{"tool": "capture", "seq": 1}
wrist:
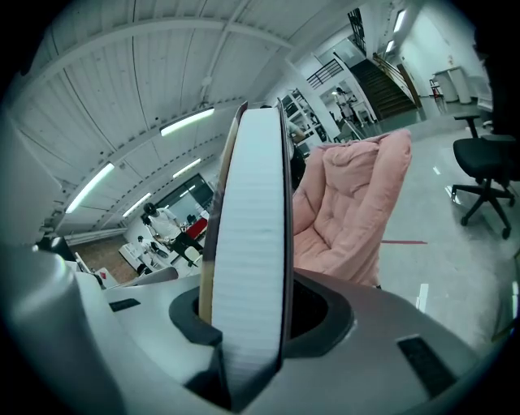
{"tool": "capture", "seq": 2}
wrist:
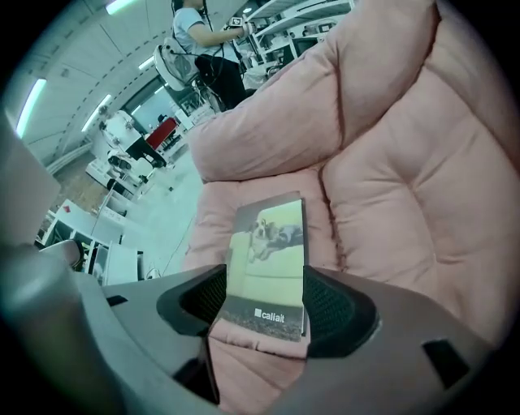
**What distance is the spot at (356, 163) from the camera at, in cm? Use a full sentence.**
From the viewpoint of this photo, the spot at (356, 163) is 16.8 cm away.

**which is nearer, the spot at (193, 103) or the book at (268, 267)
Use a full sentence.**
Of the spot at (193, 103) and the book at (268, 267), the shallower in depth is the book at (268, 267).

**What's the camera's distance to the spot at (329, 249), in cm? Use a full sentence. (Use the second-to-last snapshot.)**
The distance between the camera and the spot at (329, 249) comes out to 58.0 cm.

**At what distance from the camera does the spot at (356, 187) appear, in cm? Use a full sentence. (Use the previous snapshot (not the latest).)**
Along the camera's viewing axis, the spot at (356, 187) is 38.7 cm out.

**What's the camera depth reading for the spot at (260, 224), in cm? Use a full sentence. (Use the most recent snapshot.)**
The spot at (260, 224) lies at roughly 23.8 cm from the camera.

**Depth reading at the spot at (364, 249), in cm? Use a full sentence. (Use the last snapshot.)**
The estimated depth of the spot at (364, 249) from the camera is 13.9 cm.

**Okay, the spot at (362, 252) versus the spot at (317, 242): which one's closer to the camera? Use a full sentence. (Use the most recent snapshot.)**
Comparing the spot at (362, 252) with the spot at (317, 242), the nearer to the camera is the spot at (362, 252).

